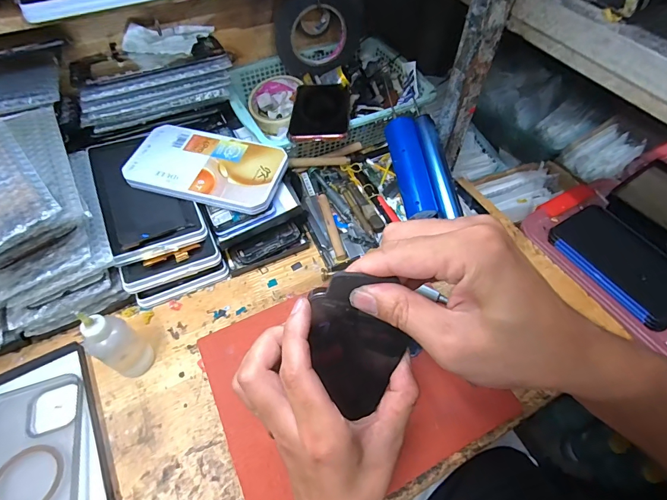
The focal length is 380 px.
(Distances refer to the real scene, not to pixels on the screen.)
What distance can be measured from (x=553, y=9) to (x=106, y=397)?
0.543 metres

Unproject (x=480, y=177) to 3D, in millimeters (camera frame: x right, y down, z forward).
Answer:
(257, -126, 654)

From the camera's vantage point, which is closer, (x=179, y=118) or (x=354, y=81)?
(x=179, y=118)

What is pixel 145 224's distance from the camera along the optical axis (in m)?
0.407

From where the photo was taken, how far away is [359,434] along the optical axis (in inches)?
9.44

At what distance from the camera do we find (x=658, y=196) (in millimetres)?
474

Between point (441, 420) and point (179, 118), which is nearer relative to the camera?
point (441, 420)

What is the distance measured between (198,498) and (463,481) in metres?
0.361

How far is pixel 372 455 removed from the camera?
0.244 metres

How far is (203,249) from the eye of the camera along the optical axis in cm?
40.9

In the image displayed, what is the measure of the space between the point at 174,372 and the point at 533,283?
1.089 ft

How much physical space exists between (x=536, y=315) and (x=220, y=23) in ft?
1.704

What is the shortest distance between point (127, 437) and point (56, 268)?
164 mm

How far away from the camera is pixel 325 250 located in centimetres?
44.6

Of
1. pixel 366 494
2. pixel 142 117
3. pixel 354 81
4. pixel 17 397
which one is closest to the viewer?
pixel 366 494

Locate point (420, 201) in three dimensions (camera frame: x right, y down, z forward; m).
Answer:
(0.106, -0.060, 0.457)

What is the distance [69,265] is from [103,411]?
0.453 ft

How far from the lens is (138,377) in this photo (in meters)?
0.368

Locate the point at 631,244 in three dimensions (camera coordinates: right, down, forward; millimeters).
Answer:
(371, -7, 468)

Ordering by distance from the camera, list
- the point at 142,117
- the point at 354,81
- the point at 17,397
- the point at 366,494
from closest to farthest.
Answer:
the point at 366,494
the point at 17,397
the point at 142,117
the point at 354,81

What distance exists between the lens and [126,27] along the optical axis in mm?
448

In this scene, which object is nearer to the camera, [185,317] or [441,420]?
[441,420]

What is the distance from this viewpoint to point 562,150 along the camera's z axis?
0.683 metres
